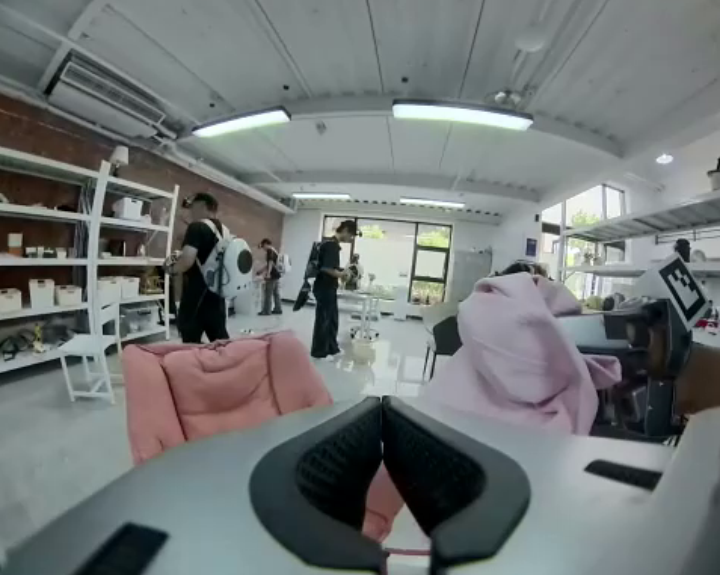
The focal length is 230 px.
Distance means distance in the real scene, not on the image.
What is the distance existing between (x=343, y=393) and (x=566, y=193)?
15.117 ft

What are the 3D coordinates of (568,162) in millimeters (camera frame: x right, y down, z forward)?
(2963, -1831, 2273)

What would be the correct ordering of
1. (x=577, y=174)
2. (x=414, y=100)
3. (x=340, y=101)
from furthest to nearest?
(x=577, y=174)
(x=340, y=101)
(x=414, y=100)

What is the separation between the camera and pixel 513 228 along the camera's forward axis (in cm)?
478.0

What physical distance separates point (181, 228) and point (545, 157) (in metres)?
5.944

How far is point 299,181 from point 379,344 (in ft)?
11.960

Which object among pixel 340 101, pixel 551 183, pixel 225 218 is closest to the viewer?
pixel 340 101

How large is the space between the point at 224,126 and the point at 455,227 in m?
4.858

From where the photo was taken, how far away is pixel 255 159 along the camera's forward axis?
3873 millimetres

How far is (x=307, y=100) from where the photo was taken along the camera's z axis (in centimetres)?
218.3

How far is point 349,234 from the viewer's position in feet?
10.023

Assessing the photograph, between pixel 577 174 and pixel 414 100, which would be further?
pixel 577 174

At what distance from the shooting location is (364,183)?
4237 mm

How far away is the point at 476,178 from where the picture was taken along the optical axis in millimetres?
3680

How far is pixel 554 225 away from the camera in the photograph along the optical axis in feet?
16.107

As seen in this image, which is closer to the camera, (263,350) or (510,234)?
(263,350)

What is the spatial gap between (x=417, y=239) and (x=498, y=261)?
83.21 inches

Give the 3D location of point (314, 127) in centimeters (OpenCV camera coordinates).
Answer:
(-66.6, -223.1, 279.9)

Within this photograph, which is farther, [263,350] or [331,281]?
[331,281]

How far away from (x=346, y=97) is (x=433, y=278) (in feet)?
13.359

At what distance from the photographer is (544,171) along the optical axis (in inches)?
108.64

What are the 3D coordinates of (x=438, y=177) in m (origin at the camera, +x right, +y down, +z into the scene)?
(1.471, -2.115, 3.938)

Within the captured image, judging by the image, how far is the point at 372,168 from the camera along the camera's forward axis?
401.1cm
